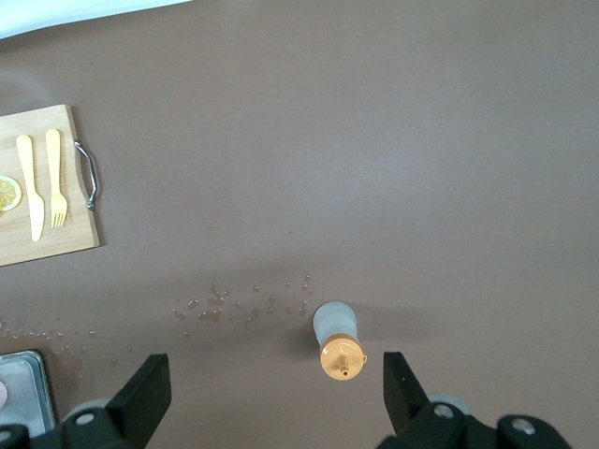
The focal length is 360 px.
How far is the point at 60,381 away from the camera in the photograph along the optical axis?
618 mm

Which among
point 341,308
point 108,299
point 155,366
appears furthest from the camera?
point 108,299

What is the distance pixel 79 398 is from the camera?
619 millimetres

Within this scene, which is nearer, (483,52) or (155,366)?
(155,366)

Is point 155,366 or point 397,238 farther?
point 397,238

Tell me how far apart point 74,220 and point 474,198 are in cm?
65.7

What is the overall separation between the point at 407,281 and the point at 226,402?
369 millimetres

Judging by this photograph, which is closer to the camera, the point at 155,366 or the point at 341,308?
the point at 155,366

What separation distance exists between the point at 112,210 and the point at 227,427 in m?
0.418

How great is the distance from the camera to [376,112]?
23.19 inches

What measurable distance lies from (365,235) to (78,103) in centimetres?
52.8

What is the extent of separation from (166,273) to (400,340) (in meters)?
0.407

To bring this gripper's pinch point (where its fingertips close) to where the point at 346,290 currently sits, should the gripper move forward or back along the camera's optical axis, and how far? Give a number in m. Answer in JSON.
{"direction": "forward", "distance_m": 0.436}

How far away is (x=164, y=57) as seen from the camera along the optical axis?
1.952ft

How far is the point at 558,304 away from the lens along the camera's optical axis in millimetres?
591

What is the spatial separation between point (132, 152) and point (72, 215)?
0.142 m

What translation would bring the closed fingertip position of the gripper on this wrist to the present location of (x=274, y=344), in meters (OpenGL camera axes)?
(-0.034, -0.139, -0.442)

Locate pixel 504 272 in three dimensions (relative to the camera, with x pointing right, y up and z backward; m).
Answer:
(0.335, -0.077, -0.592)

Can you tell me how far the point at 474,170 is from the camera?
588 millimetres

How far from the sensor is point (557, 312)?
592 mm

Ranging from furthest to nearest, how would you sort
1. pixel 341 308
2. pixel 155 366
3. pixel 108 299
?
pixel 108 299 > pixel 341 308 > pixel 155 366

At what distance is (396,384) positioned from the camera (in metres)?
0.127

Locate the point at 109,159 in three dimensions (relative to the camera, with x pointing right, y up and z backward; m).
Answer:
(-0.321, 0.112, -0.603)

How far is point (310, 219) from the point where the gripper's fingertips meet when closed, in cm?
44.0

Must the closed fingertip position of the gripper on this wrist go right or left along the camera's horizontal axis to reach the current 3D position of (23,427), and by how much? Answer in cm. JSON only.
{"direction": "left", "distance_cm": 6.6}

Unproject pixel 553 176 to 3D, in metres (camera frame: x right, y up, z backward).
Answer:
(0.410, 0.081, -0.584)

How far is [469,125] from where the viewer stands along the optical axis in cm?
58.6
